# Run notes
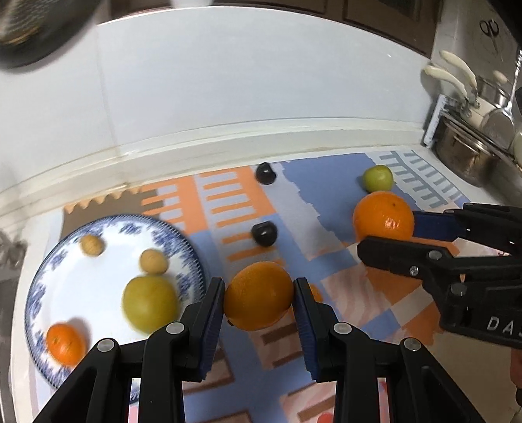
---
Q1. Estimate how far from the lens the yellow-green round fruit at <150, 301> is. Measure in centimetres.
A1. 15.3 centimetres.

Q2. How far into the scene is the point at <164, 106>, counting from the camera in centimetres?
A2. 28.6 centimetres.

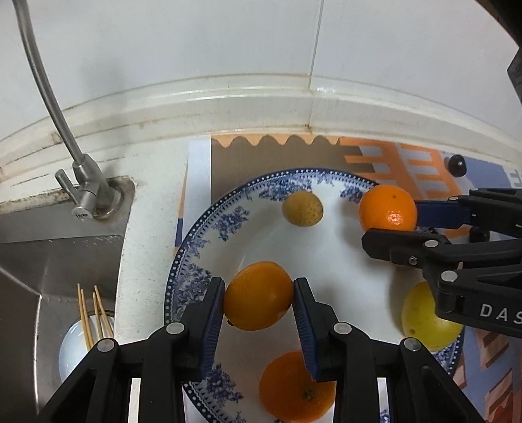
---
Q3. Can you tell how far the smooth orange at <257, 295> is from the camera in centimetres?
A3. 10.3 centimetres.

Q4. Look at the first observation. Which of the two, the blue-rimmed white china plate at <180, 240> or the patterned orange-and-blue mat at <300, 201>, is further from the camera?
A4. The patterned orange-and-blue mat.

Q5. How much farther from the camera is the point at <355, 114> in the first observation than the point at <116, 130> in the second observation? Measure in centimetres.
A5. 20.1 centimetres.

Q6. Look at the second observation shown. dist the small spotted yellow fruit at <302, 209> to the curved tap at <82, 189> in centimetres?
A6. 18.0 centimetres.

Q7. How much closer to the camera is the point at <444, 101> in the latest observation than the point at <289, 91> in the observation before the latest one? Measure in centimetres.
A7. 10.3 centimetres.

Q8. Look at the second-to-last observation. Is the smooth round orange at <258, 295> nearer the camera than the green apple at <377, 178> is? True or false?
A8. True.

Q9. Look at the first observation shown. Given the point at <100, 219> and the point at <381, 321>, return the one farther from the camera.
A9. The point at <100, 219>.

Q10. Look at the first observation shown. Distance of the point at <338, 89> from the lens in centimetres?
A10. 36.8 centimetres.

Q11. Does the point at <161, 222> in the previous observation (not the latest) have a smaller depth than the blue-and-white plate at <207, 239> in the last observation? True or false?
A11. False.

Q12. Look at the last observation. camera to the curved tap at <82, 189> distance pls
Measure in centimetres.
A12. 16.0 centimetres.

